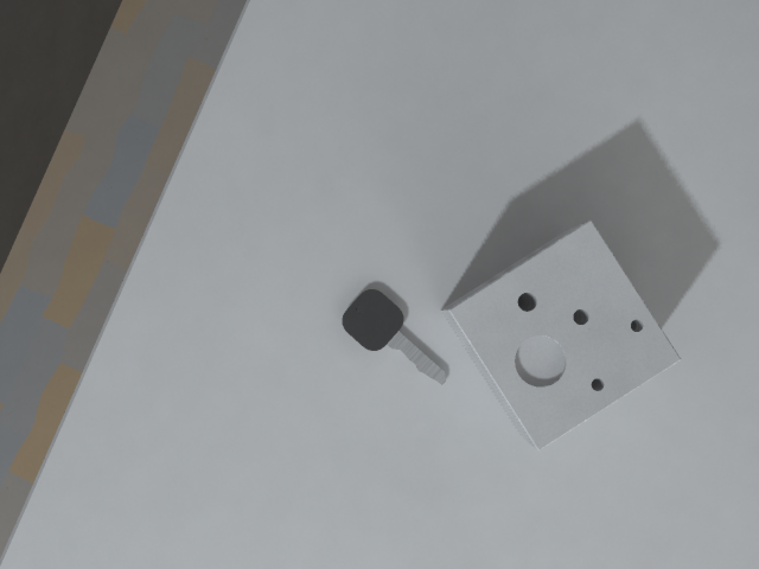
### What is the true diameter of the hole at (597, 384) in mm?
about 5 mm

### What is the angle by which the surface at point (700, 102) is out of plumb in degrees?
about 90 deg

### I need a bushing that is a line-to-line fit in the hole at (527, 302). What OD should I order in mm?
about 7 mm

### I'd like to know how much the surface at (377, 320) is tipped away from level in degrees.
about 0 deg

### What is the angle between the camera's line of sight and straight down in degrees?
about 2 deg

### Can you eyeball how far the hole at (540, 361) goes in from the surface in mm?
about 3 mm

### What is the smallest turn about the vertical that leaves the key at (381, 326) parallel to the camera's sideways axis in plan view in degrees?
about 42 deg

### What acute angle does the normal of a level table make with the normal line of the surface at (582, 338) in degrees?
about 0 deg

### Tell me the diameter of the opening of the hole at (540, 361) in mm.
about 20 mm

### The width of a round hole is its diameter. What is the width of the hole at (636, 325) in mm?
about 5 mm

